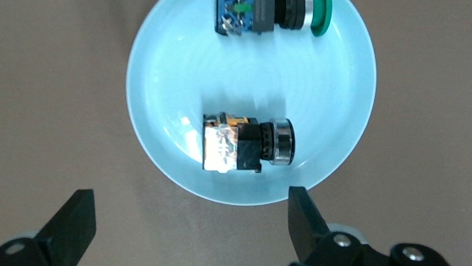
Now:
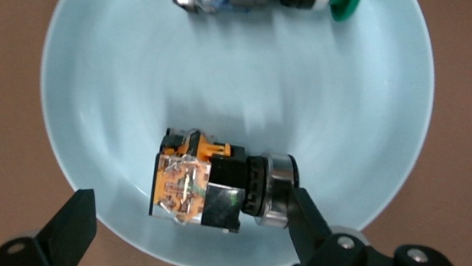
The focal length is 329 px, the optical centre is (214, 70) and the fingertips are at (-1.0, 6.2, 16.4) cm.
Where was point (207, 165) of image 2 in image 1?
[235, 129]
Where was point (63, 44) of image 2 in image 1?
[138, 60]
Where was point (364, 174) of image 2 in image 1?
[337, 132]
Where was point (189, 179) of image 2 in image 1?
[225, 139]
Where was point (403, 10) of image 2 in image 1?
[355, 29]
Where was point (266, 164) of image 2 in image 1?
[272, 127]
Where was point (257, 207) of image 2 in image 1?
[270, 155]
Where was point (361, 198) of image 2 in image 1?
[336, 147]
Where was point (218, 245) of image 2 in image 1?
[244, 186]
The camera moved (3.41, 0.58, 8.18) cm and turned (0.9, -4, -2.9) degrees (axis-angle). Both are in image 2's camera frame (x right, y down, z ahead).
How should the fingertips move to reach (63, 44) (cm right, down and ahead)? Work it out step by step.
Match in image 1: (138, 60)
Lens distortion: small
Without the rotation = (138, 60) rotated by (-0.9, 4, 2.9) degrees = (162, 62)
Parallax in x = 162 - 63 = 99 px
Pixels from centre = 162 - 214 = -52 px
Depth = (focal length * move right - pixels from centre * move ahead) / parallax = (329 * 3.41 - (-52) * 8.18) / 99 = (1121.89 - (-425.36)) / 99 = 1547.25 / 99 = 15.6 cm
Right of the camera = (x - centre x) * depth / focal length = (63 - 214) * 15.6 / 329 = -7.2 cm
Down from the camera = (y - centre y) * depth / focal length = (44 - 70) * 15.6 / 329 = -1.2 cm
Offset = (right, down, depth) - fingertips = (-7.2, -1.2, 15.6) - (-1.0, 6.2, 16.4) = (-6.2, -7.4, -0.8) cm
If I closed now, would that point be between the fingertips? no
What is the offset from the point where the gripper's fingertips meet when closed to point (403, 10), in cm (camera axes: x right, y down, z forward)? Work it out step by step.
Match in image 1: (355, 29)
Lens distortion: small
Without the rotation = (355, 29) rotated by (-0.9, 4, 2.9) degrees = (385, 41)
Parallax in y = 41 - 10 = 31 px
Pixels from centre = 41 - 70 = -29 px
Depth = (focal length * move down - pixels from centre * move ahead) / parallax = (329 * 0.58 - (-29) * 8.18) / 31 = (190.82 - (-237.22)) / 31 = 428.04 / 31 = 13.8 cm
Right of the camera = (x - centre x) * depth / focal length = (403 - 214) * 13.8 / 329 = 7.9 cm
Down from the camera = (y - centre y) * depth / focal length = (10 - 70) * 13.8 / 329 = -2.5 cm
Offset = (right, down, depth) - fingertips = (7.9, -2.5, 13.8) - (-1.0, 6.2, 16.4) = (8.9, -8.7, -2.6) cm
If I closed now, would that point be between the fingertips? no
